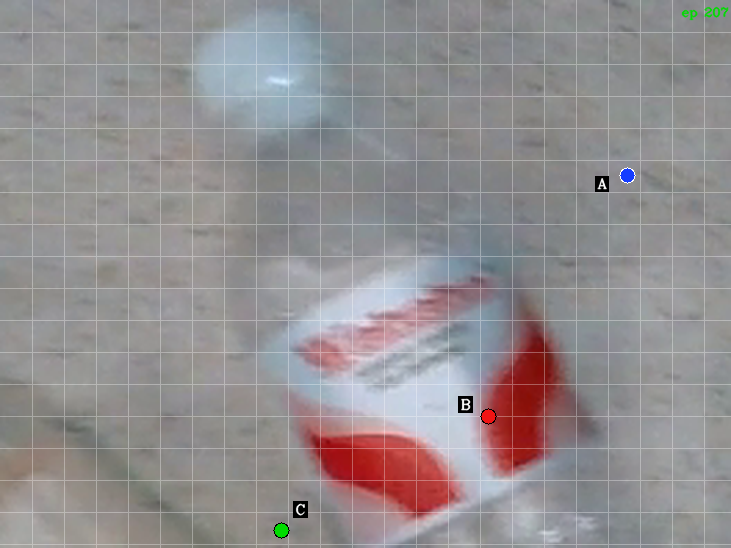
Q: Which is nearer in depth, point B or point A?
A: point B
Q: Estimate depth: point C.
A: 10.5 inches
